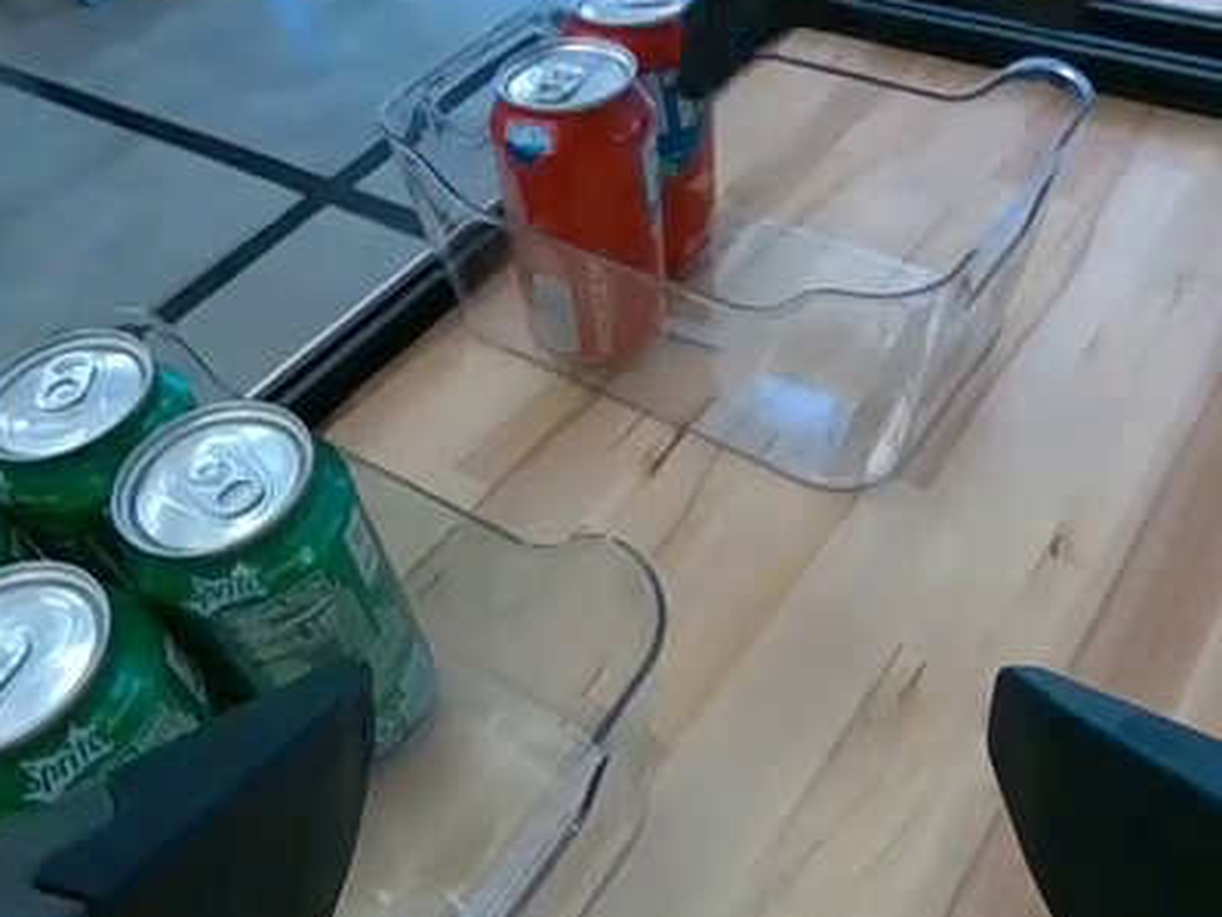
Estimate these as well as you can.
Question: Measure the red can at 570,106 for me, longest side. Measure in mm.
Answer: 121 millimeters

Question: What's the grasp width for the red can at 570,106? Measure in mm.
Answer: 61 millimeters

